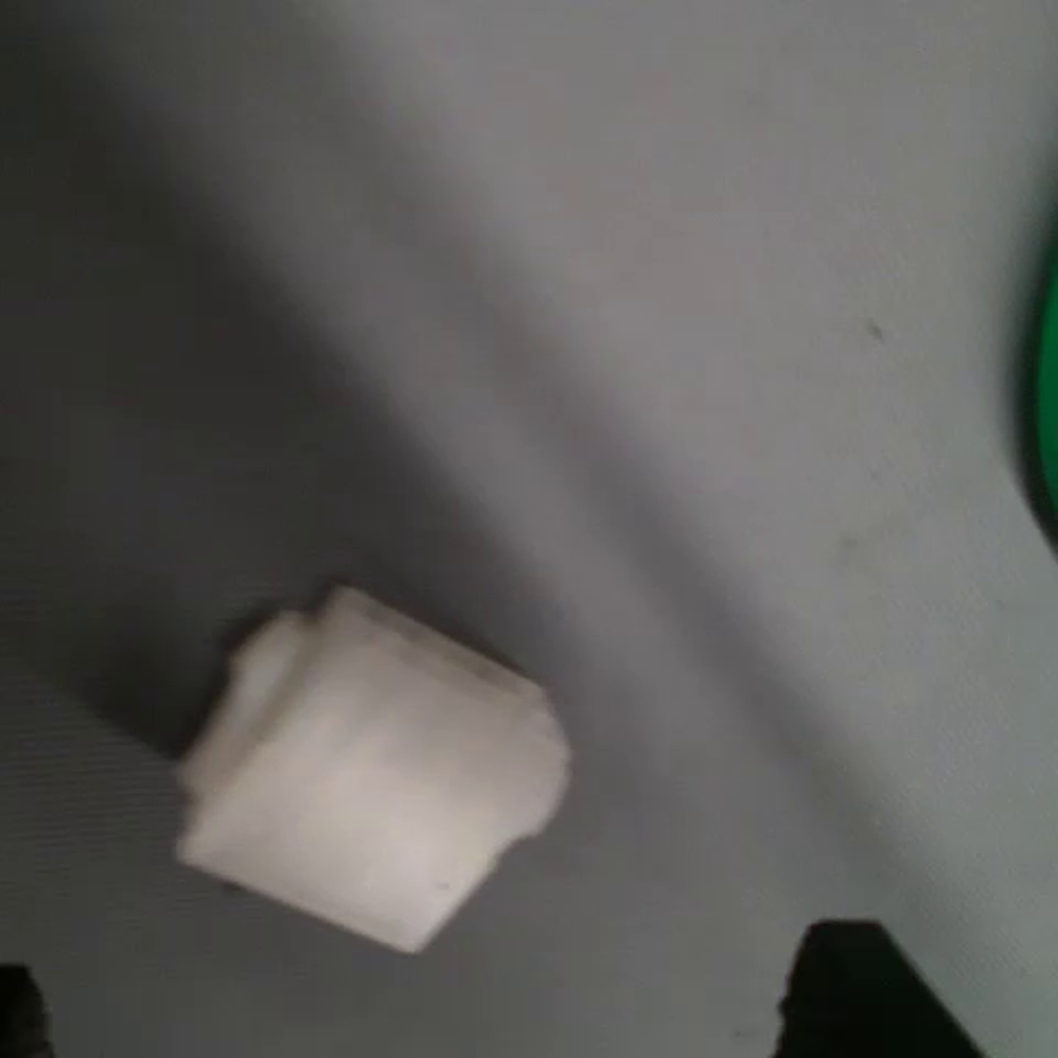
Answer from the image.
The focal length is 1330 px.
- the white terminal at column 369, row 761 aperture needed: 3 centimeters
- the white terminal at column 369, row 761 distance from lens: 12 centimeters
